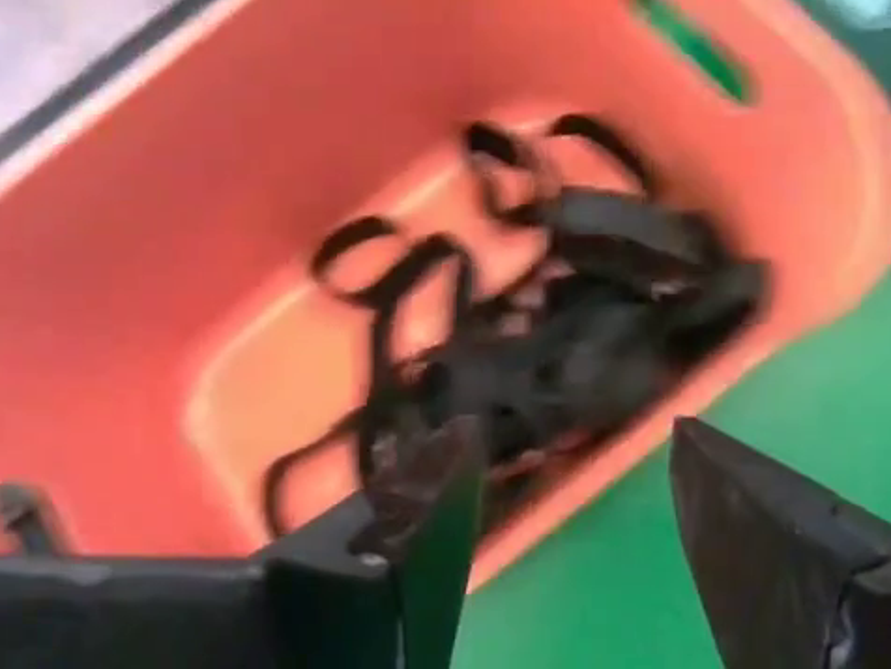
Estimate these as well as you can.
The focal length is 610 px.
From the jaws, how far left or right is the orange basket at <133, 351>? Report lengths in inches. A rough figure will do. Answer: left 7
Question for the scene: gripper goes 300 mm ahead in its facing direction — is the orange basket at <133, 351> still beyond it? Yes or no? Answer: no
